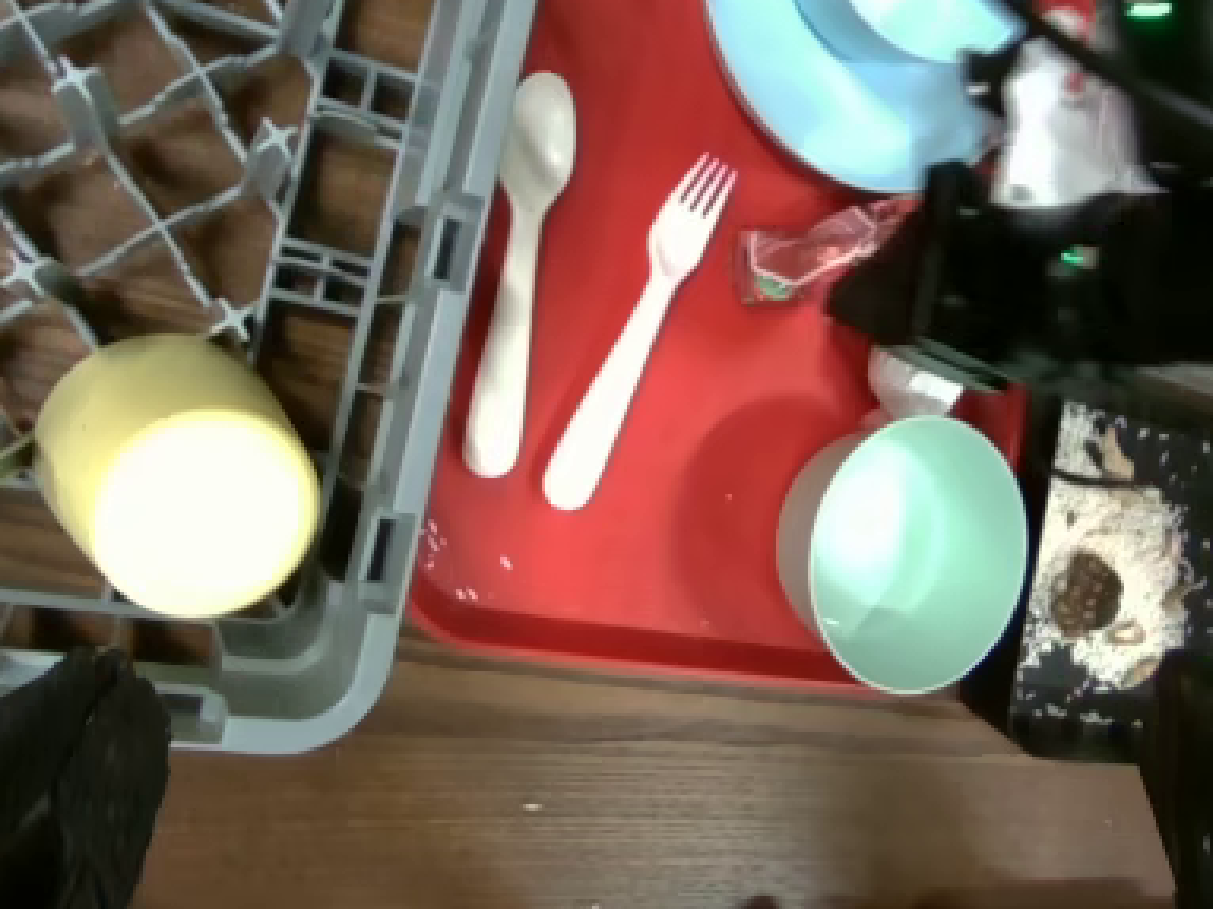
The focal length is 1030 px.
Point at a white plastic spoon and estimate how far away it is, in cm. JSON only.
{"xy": [536, 166], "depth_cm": 40.4}
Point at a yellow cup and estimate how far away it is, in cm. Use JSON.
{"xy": [169, 454], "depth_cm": 25.8}
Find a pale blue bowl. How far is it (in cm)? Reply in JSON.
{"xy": [888, 26], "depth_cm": 43.2}
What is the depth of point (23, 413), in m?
0.336
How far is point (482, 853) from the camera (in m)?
0.404
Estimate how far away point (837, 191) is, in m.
0.473
